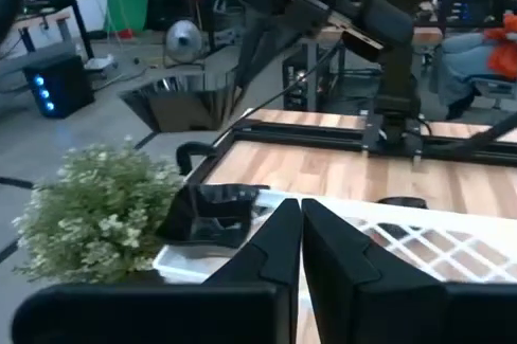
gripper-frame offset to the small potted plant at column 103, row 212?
18.6 cm left, 12.1 cm down, 21.9 cm forward
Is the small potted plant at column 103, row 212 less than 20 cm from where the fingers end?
nope
